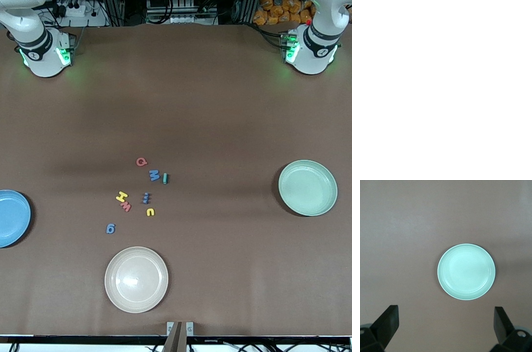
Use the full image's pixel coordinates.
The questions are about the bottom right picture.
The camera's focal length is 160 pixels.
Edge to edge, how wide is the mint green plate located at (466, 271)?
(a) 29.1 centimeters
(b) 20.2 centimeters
(b)

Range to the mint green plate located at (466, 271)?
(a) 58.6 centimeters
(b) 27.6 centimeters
(a)

